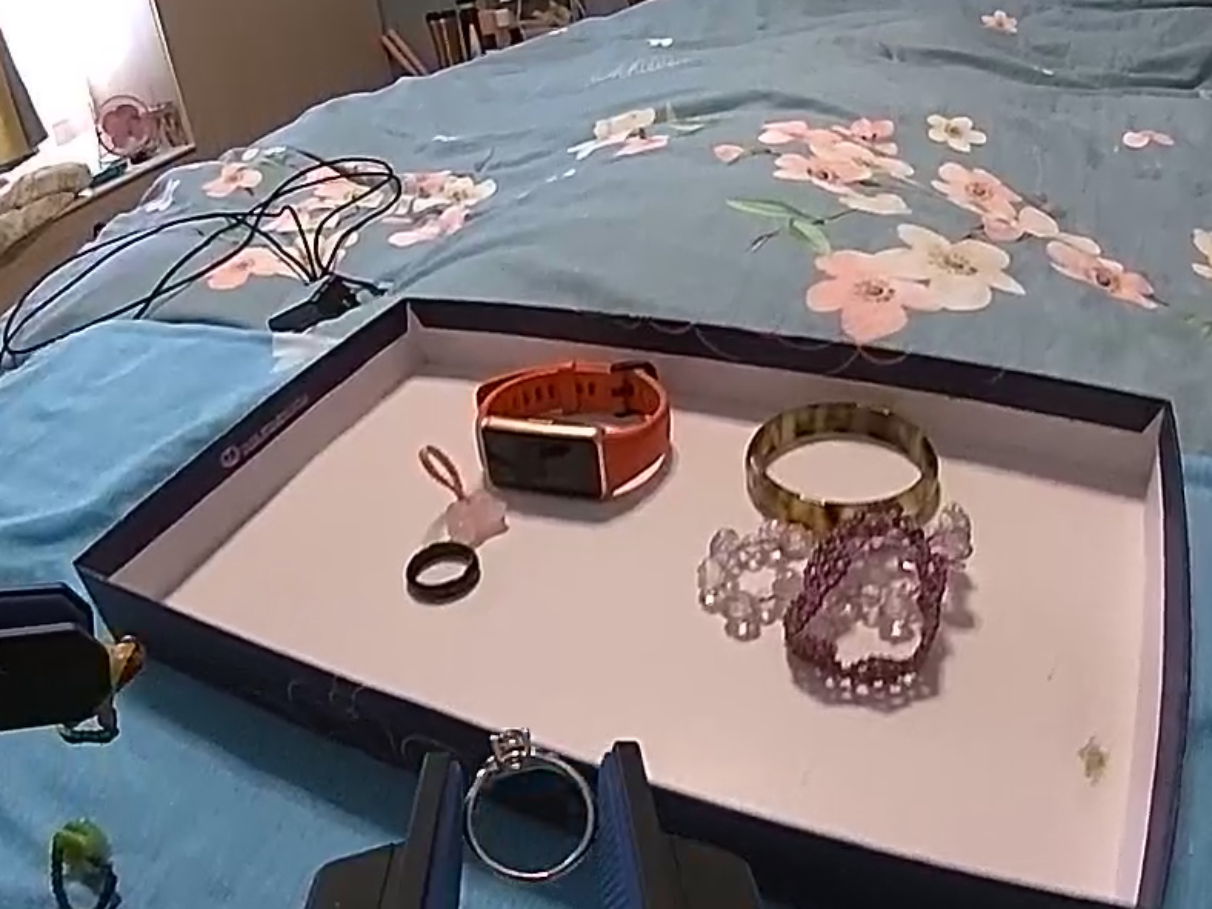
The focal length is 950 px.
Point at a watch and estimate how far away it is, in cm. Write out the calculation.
Pixel: (531, 439)
Edges: (477, 430), (669, 430)
Size in the image = 669 - 477 = 192 px
Real size ≈ 6.2 cm
Depth = focal length * real size / size in the image = 950 * 6.2 / 192 = 30.7 cm
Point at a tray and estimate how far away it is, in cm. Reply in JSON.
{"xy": [1000, 814], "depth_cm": 18.7}
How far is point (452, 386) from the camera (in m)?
0.38
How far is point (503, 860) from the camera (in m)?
0.20
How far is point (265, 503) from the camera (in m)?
0.34
